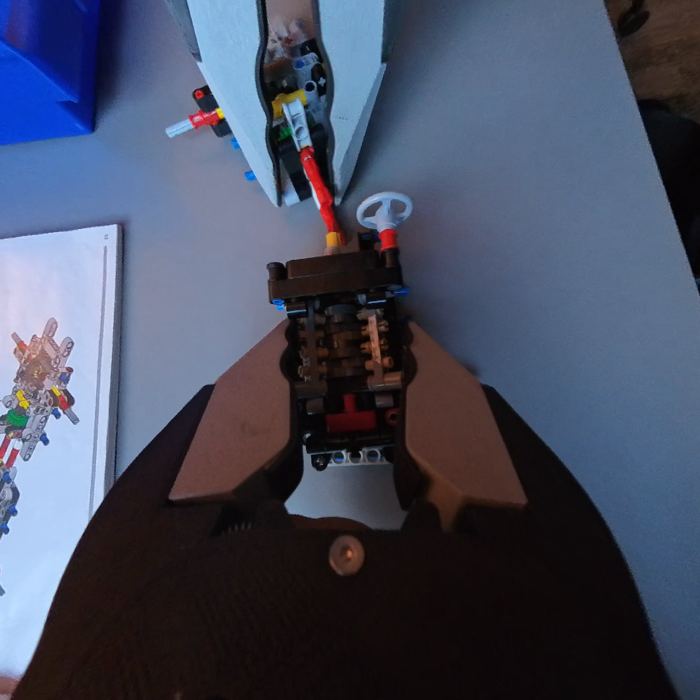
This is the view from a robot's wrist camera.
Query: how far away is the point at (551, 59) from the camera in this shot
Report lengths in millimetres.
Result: Maybe 169 mm.
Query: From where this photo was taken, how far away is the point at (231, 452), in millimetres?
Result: Looks like 71 mm.
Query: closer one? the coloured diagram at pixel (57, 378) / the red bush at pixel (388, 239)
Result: The red bush is closest.
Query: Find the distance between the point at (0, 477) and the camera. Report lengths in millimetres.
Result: Looks like 171 mm.
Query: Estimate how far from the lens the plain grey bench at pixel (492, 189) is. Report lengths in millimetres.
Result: Roughly 165 mm from the viewpoint.
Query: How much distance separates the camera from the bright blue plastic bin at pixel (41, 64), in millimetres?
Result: Approximately 151 mm.
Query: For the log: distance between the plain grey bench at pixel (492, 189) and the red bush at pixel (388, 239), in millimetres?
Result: Around 89 mm.
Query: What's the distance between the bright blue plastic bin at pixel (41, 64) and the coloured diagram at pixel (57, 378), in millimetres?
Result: It comes to 166 mm.
